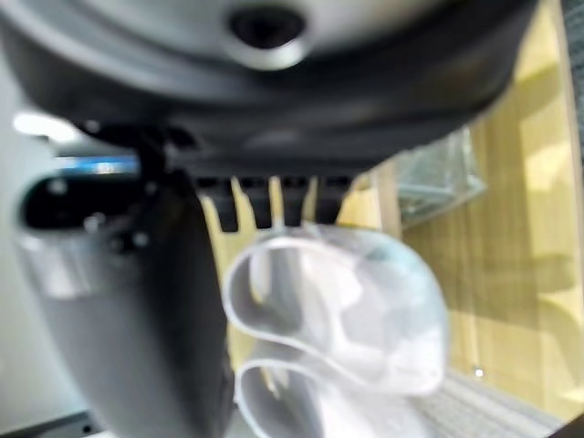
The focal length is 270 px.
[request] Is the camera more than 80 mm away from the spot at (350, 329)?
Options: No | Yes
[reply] Yes
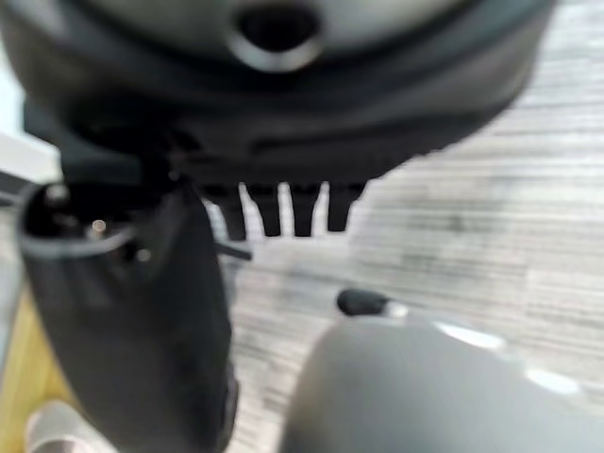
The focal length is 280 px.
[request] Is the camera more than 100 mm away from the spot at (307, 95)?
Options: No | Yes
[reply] No
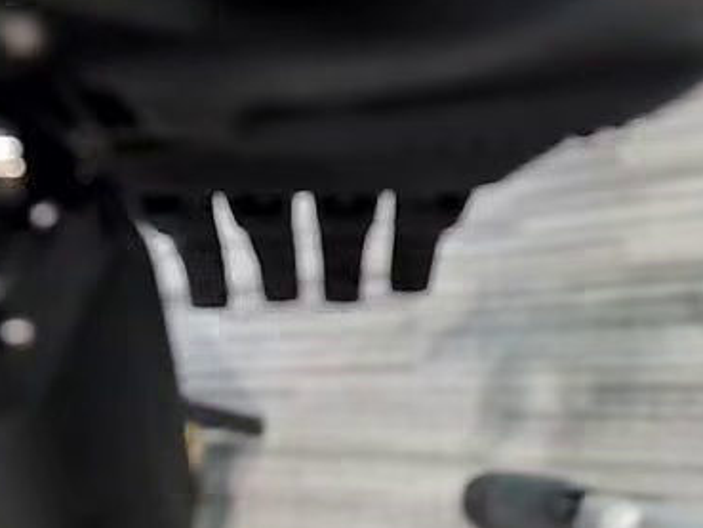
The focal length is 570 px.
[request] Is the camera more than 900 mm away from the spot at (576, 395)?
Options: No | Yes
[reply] No
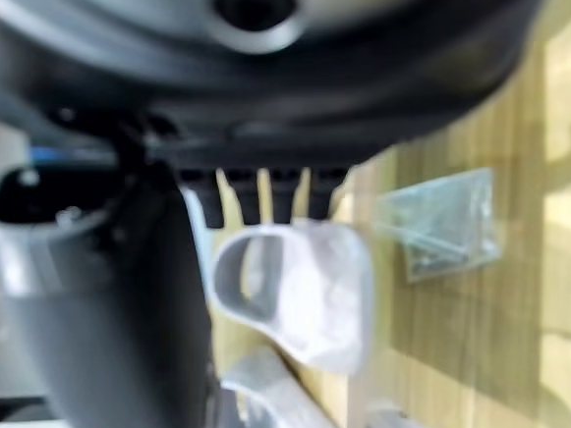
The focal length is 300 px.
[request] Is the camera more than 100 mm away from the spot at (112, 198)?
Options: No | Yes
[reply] No
